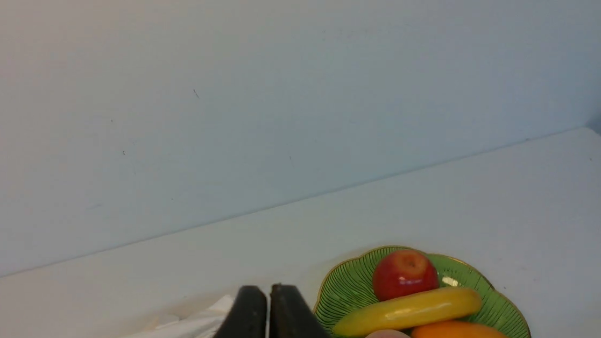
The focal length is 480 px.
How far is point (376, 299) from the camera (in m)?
0.616
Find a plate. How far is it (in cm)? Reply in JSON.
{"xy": [346, 292], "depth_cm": 61.9}
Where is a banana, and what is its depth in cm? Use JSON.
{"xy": [446, 303], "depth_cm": 53.5}
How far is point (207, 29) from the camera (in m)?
0.533
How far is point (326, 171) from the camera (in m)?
0.750
